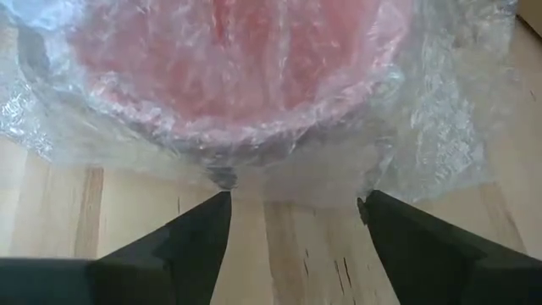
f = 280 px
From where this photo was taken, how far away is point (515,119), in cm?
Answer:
16.7 cm
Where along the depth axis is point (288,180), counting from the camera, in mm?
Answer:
144 mm
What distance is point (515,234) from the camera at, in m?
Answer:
0.143 m
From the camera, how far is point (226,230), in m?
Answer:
0.097 m
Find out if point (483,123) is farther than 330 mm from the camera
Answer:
No
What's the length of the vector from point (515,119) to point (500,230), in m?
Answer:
0.073 m
